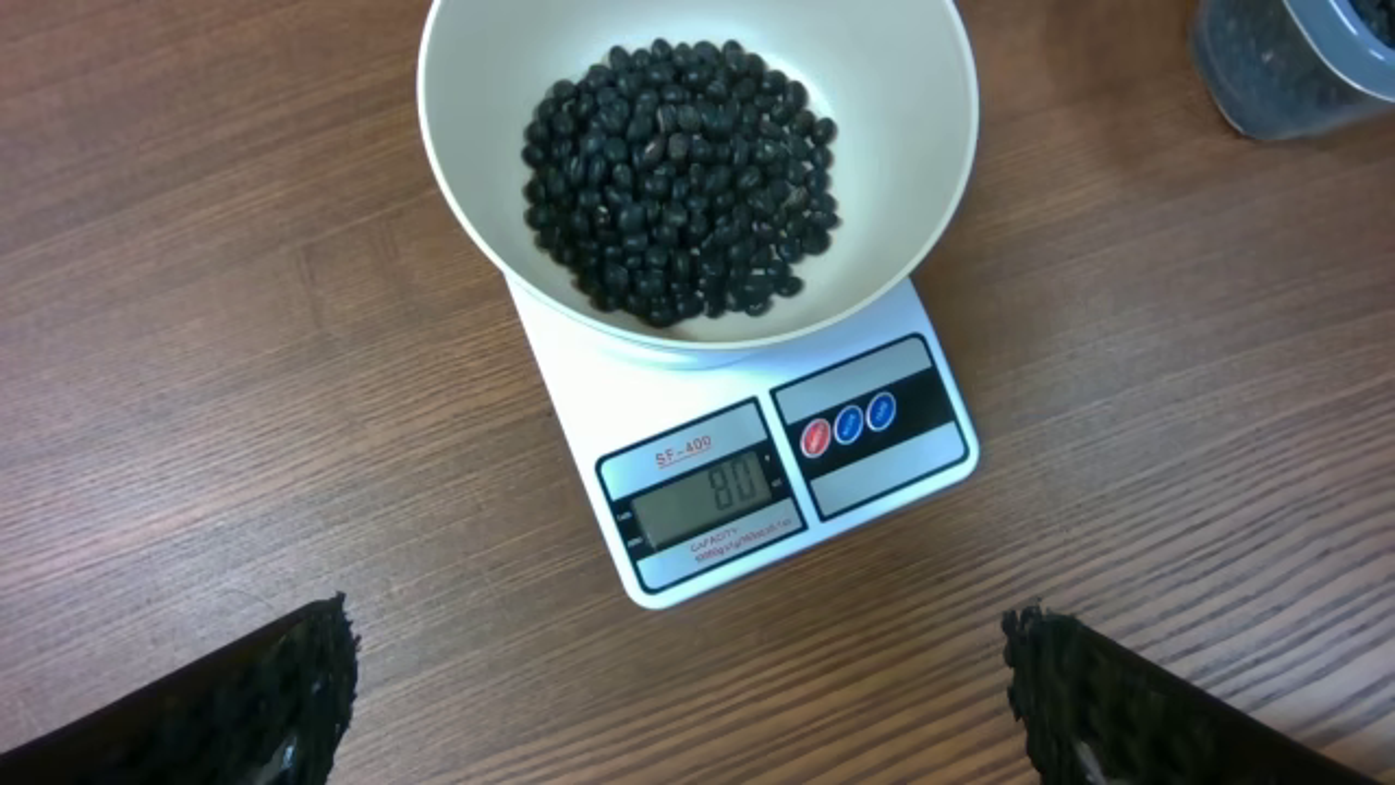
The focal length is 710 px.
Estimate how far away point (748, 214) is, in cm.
25.8
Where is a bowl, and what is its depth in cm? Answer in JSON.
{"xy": [879, 55], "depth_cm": 25.1}
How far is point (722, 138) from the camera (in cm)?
26.1
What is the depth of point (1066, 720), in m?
0.09
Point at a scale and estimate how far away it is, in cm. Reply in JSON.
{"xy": [753, 454], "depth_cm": 27.4}
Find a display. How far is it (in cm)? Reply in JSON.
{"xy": [724, 489], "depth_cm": 27.2}
